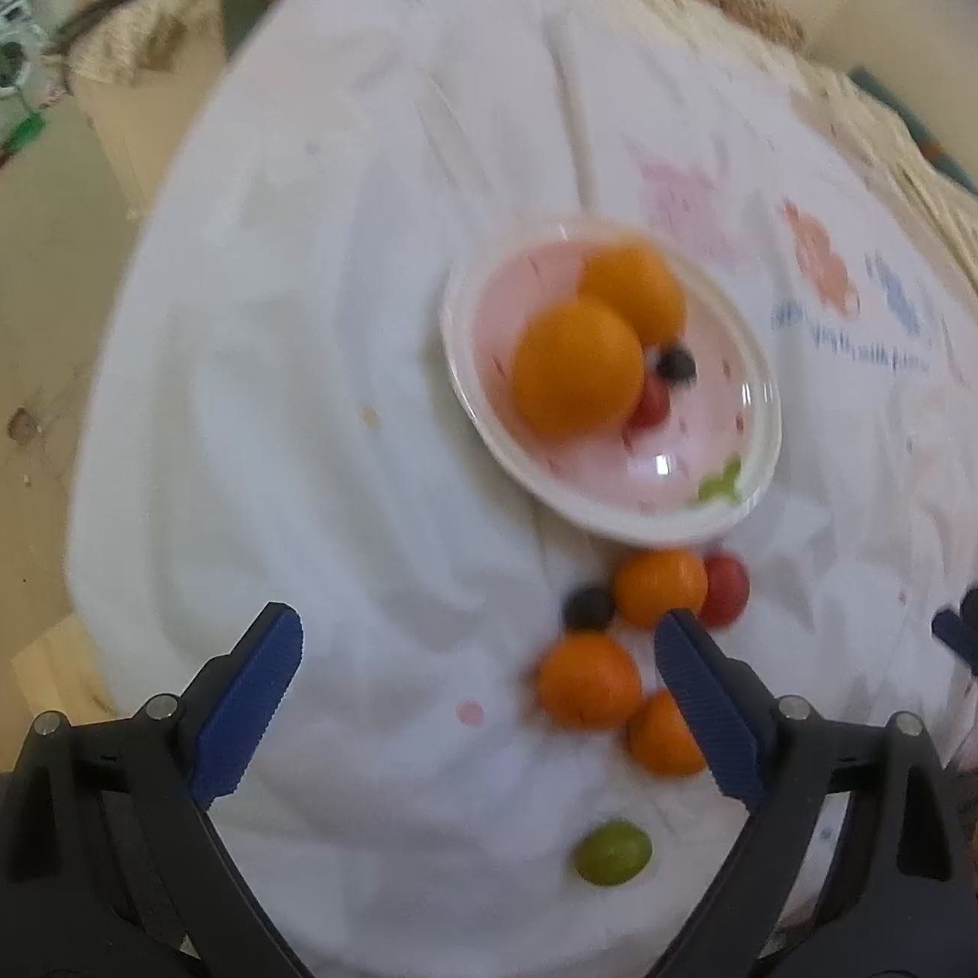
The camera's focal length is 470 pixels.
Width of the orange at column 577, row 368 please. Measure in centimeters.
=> It's about 5.8 cm across.
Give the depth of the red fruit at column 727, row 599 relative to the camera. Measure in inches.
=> Approximately 7.5 in.
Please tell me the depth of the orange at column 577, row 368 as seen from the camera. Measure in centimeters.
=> Looks like 17.7 cm.
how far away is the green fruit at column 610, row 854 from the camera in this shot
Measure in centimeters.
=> The green fruit at column 610, row 854 sits about 14.0 cm away.
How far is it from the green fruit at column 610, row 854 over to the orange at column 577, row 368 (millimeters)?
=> Roughly 203 mm in a straight line.
